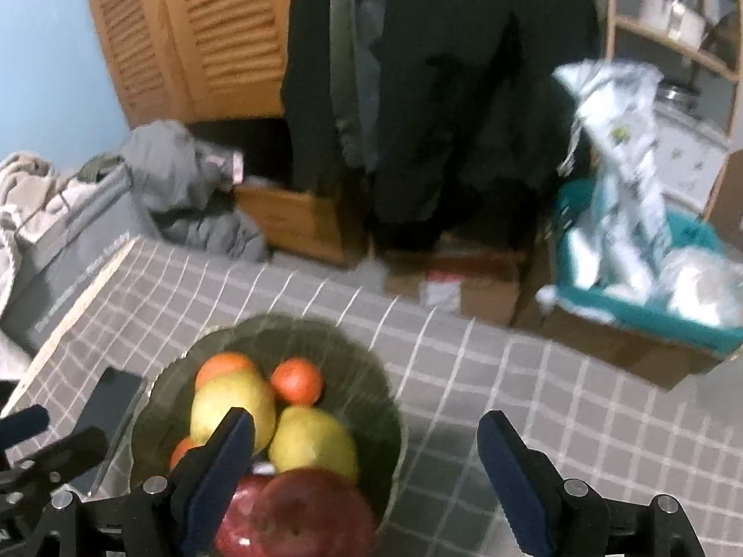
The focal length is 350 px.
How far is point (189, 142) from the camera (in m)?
0.680
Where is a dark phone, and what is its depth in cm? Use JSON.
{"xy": [110, 404], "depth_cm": 32.8}
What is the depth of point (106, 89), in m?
0.704
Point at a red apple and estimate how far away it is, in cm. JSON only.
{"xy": [314, 525], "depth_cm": 15.9}
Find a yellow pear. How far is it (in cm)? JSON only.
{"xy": [311, 438], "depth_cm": 23.6}
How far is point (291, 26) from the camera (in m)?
0.412
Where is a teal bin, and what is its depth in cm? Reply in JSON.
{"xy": [648, 319], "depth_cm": 36.1}
